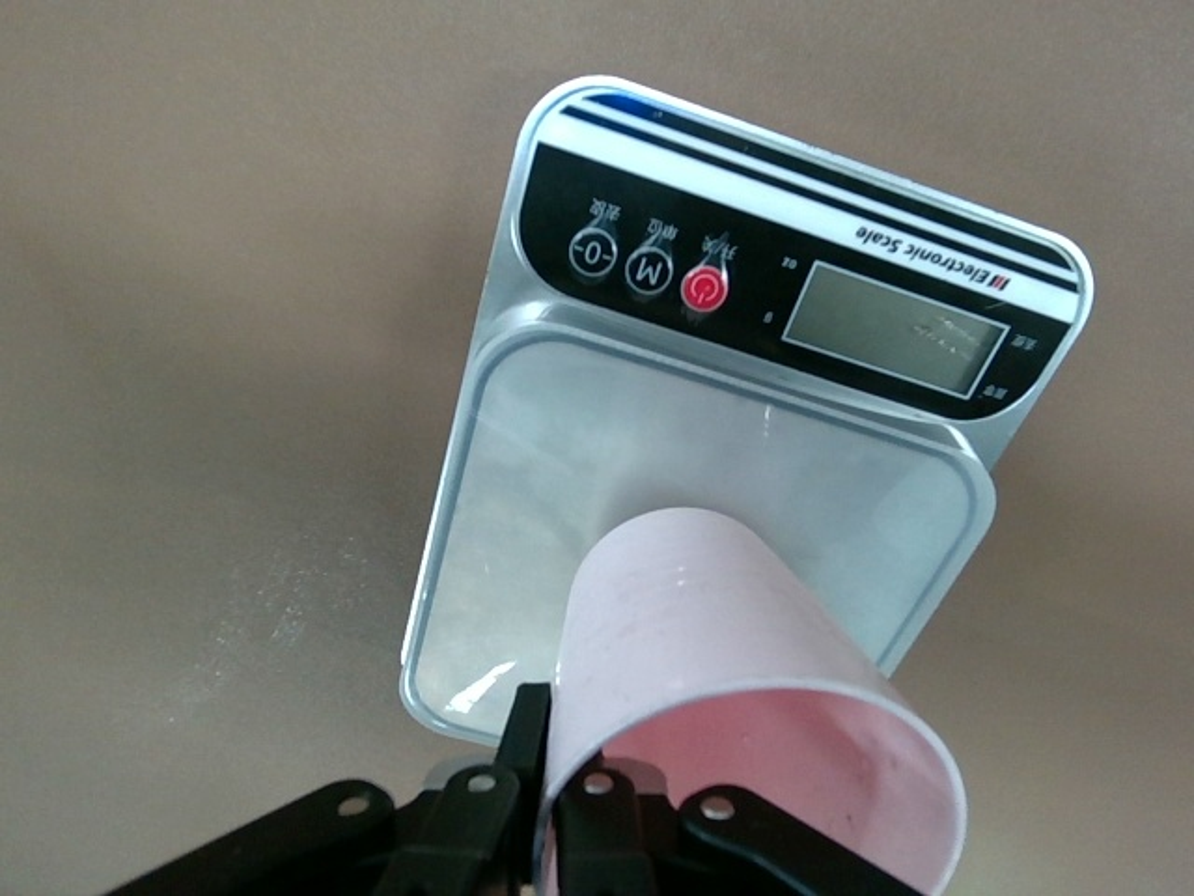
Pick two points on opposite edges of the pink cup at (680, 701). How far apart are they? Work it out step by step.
Physical size ≈ 7.0 cm
Edge pixels: (555, 701), (903, 701)
Size in the image = 903 - 555 = 348 px
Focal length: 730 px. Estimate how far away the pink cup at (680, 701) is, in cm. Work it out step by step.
Depth = focal length × physical size / size in the image = 730 × 7.0 / 348 = 14.7 cm
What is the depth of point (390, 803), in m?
0.117
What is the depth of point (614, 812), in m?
0.110
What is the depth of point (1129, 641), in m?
0.259
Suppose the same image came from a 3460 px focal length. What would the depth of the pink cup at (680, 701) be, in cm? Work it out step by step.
Depth = focal length × physical size / size in the image = 3460 × 7.0 / 348 = 69.6 cm
